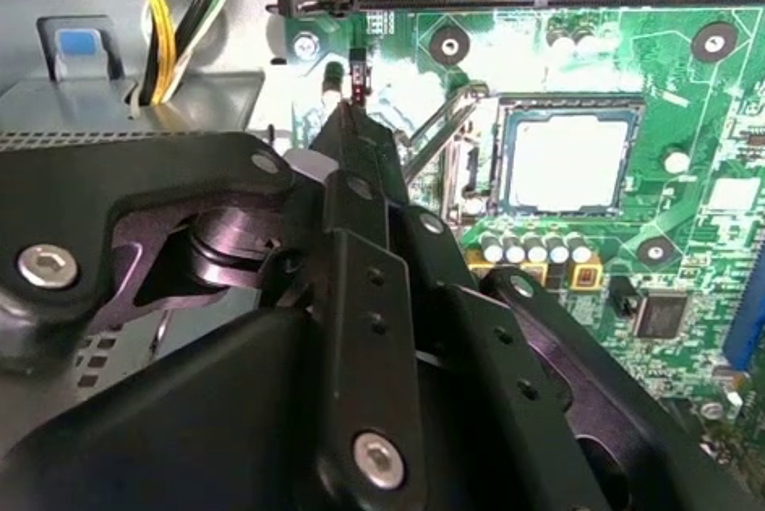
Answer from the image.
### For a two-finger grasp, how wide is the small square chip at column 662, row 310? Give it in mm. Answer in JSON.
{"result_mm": 16}

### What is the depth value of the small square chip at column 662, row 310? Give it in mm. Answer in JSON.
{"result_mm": 233}

